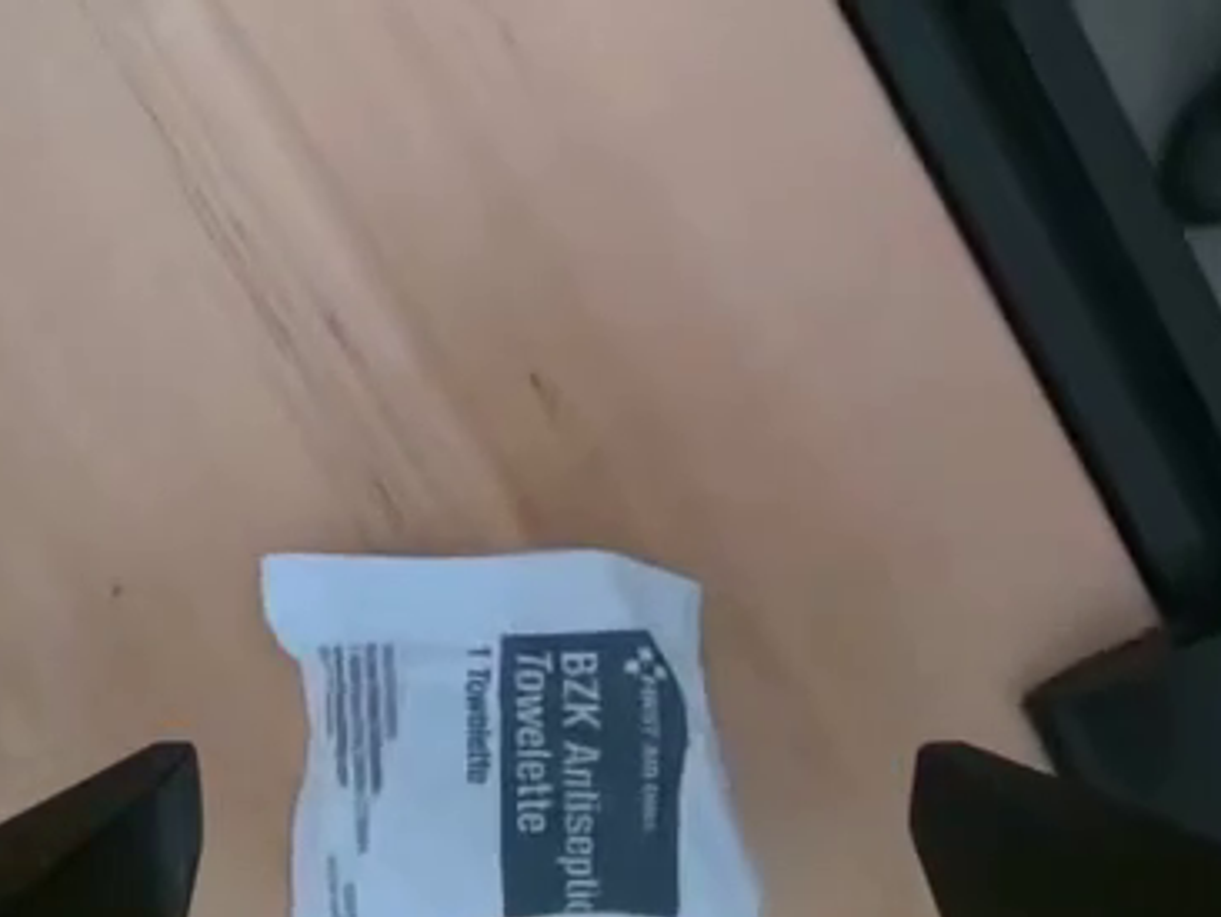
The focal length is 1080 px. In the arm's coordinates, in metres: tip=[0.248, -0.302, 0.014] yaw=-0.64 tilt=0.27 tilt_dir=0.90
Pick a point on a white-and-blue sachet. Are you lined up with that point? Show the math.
White-and-blue sachet: at (515, 801)
Spot straight below the gripper: (561, 768)
Gap right in the picture ≈ -0.006 m
Gap up in the picture ≈ -0.004 m
Picture right, in the arm's axes = (cos(yaw), sin(yaw)) = (cos(-0.64), sin(-0.64)) = (0.802, -0.597)
Picture up, in the arm's axes = (-sin(yaw), cos(yaw)) = (0.597, 0.802)
Move = gap right × picture right + gap up × picture up = -0.006 × (0.802, -0.597) + (-0.004) × (0.597, 0.802) = (-0.007, 0.000) m
Goal = tip + move = (0.248, -0.302) + (-0.007, 0.000) = (0.241, -0.302) m
Distance to move = √((-0.007)² + 0.000²) = 0.007 m
Lined up (within 0.02 m)? 0.007 < 0.02, so yes
